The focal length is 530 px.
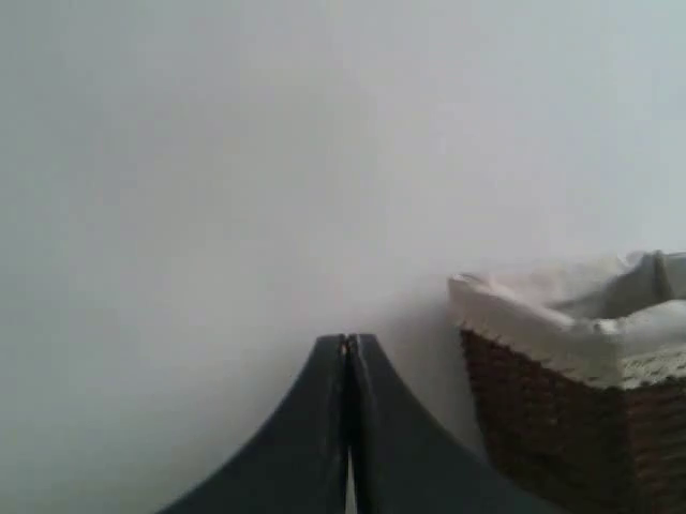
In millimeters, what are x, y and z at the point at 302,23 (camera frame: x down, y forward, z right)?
(-210, 530, -38)

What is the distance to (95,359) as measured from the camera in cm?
50.0

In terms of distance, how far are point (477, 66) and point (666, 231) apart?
314 millimetres

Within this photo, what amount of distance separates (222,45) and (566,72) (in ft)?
1.25

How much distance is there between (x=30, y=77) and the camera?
47.4 centimetres

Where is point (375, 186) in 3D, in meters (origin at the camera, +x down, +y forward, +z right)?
(-0.049, 0.556, 0.037)

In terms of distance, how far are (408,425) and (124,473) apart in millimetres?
528

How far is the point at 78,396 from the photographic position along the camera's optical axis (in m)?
0.50

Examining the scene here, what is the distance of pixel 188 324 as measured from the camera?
51.7cm

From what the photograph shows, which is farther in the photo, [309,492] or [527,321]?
[527,321]

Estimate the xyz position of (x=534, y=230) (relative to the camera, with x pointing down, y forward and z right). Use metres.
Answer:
(-0.003, 0.607, 0.221)

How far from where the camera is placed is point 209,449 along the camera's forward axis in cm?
53.0

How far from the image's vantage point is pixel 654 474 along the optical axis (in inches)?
15.92

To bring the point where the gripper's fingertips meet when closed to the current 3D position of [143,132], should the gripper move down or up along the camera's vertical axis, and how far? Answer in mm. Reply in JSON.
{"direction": "up", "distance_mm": 127}

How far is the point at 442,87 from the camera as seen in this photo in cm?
56.9

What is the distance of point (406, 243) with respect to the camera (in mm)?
568

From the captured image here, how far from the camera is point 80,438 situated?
50.3 cm

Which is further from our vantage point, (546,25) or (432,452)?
(546,25)

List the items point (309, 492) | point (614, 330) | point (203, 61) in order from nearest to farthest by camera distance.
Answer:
point (309, 492) < point (614, 330) < point (203, 61)

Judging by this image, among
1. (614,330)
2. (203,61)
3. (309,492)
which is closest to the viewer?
(309,492)

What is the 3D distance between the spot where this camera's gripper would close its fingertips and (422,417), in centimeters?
4.0

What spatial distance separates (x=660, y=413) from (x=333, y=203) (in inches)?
13.09

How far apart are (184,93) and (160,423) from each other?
0.32 meters

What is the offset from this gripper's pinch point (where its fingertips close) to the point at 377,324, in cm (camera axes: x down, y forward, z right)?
(6.7, 44.7, 3.8)

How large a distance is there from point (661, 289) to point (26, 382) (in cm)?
67.3

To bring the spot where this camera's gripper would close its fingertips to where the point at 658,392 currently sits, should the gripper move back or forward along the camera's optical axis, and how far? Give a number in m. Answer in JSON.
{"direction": "forward", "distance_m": 0.281}
